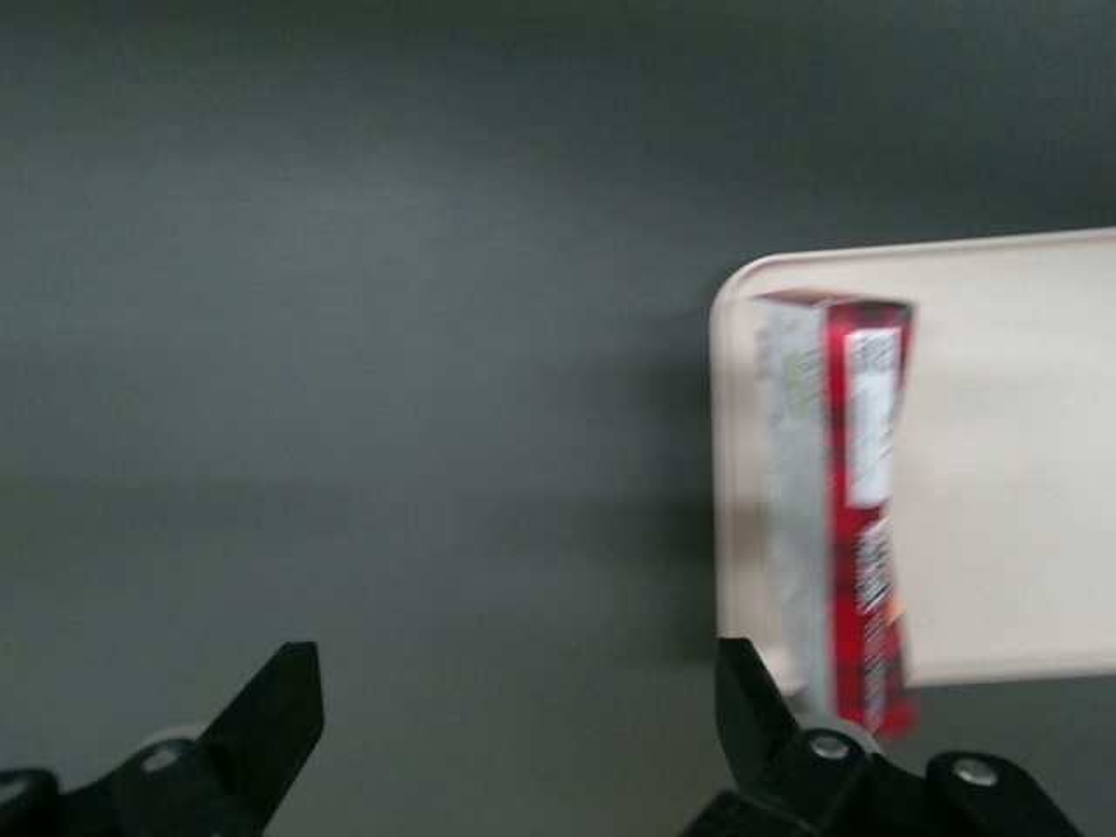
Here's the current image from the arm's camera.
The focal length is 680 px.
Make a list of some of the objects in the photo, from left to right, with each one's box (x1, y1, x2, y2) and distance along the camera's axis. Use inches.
white plastic tray: [711, 228, 1116, 689], 15.7 in
red plaid box: [759, 291, 914, 734], 11.1 in

